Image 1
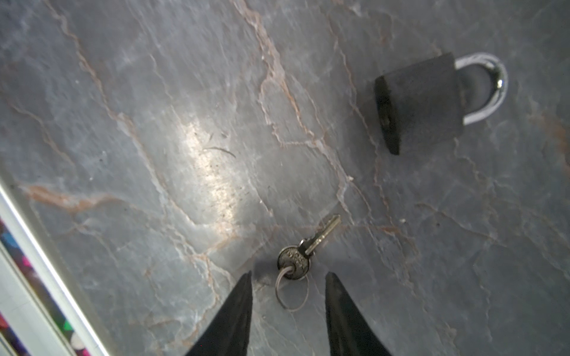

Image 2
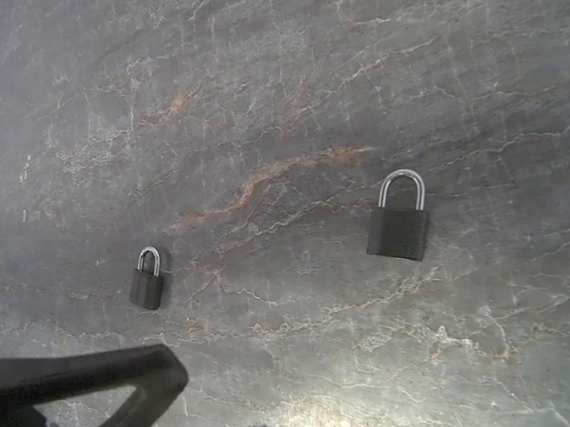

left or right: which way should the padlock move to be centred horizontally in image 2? left
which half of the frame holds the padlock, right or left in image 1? right
